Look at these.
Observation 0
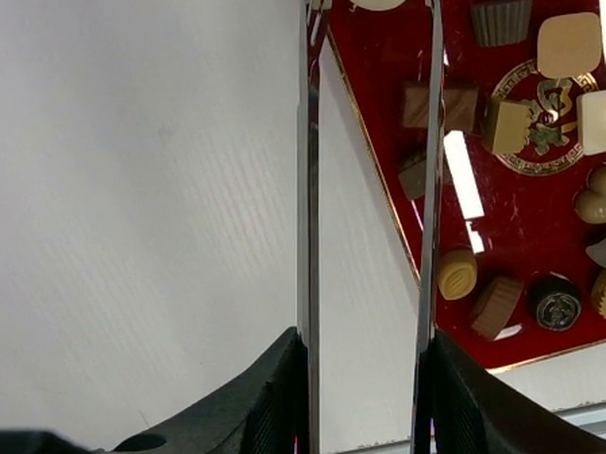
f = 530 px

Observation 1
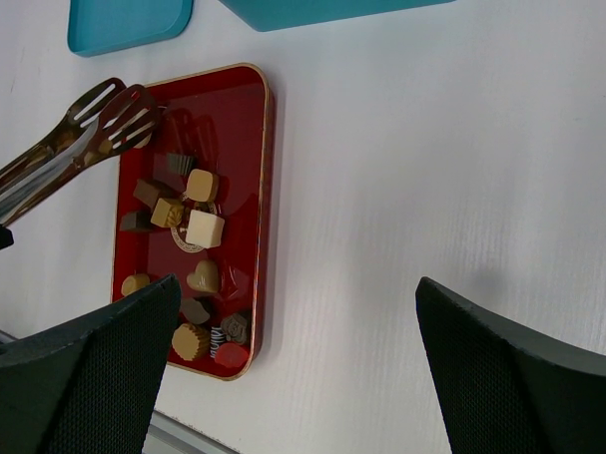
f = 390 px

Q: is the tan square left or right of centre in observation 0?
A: right
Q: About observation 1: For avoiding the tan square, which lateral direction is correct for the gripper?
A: right
